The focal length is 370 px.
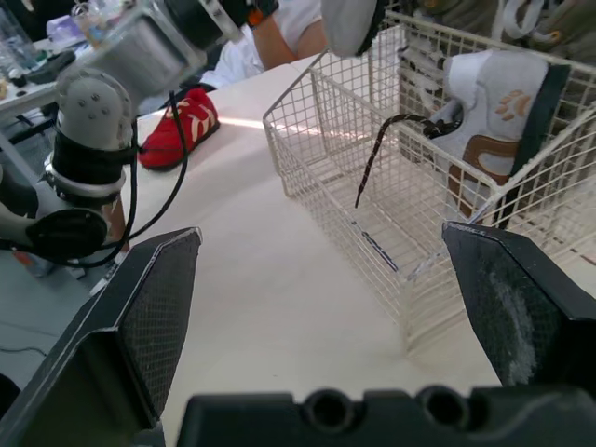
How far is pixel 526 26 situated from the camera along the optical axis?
0.21 meters

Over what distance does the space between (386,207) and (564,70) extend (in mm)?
235

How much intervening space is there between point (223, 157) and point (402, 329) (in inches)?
15.15

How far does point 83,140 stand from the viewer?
0.29 m

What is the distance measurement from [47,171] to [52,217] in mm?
41

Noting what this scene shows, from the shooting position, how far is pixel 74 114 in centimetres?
27.8

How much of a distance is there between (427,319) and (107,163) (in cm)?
30.7

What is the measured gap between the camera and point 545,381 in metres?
0.06

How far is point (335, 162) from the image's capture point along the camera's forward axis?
0.47 m

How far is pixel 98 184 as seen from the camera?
0.32 meters

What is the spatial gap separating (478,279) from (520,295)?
0.051ft

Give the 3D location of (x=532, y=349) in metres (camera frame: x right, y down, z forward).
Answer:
(0.042, 0.023, 0.065)

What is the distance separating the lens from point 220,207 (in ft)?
1.53

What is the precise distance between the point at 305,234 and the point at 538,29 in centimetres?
26.9

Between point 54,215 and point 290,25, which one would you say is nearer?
point 54,215

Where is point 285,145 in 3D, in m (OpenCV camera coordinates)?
(-0.016, -0.087, 0.397)

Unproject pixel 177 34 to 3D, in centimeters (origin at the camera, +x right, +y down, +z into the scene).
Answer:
(-9.5, -14.8, 27.8)

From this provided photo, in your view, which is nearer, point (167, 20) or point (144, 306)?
point (144, 306)

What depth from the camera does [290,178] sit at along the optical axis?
46.1 centimetres

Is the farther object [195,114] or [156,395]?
[195,114]

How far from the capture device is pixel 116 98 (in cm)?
27.9

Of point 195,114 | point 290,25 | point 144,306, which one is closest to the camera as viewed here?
point 144,306

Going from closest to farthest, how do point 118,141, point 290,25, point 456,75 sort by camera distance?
point 456,75, point 118,141, point 290,25
